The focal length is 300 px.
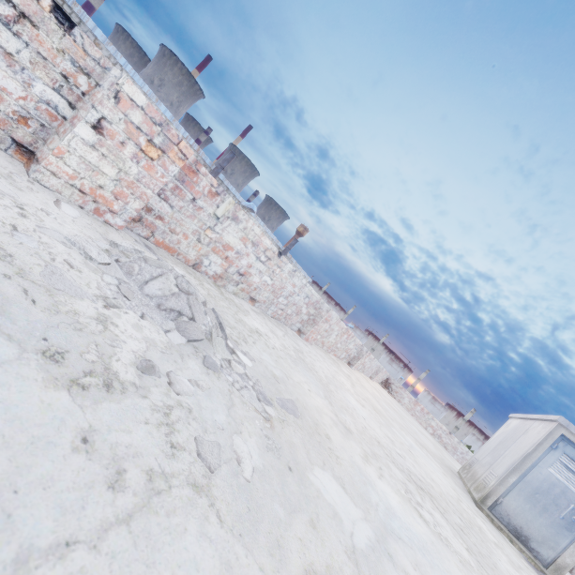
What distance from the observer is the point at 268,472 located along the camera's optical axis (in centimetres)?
118

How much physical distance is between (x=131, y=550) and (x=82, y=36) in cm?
232

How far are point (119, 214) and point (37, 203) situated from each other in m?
0.62

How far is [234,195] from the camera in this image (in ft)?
88.4

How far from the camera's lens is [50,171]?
1767 mm

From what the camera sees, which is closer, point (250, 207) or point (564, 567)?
point (564, 567)

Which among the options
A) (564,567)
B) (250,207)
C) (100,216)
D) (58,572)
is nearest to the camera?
(58,572)

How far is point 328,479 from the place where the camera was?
155cm

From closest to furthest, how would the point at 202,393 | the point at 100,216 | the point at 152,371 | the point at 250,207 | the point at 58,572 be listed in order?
the point at 58,572
the point at 152,371
the point at 202,393
the point at 100,216
the point at 250,207

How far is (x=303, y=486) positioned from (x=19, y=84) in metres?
2.48

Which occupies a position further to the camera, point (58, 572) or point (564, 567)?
point (564, 567)

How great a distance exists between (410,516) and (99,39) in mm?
22306

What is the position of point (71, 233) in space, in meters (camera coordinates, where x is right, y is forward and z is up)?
(-1.12, 1.57, 0.28)

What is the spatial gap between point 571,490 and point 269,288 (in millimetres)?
6395

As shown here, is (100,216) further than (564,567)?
No

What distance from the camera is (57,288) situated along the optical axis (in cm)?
109

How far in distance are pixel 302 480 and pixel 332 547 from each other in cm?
27

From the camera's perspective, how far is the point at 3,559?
1.47 feet

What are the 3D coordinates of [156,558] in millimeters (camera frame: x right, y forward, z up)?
(-270, 612, -558)

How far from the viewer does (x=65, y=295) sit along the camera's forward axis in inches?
43.3

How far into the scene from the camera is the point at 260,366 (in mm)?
2228

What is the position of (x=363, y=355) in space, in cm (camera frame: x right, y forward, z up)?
(239, 939, -216)

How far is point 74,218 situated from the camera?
175 centimetres
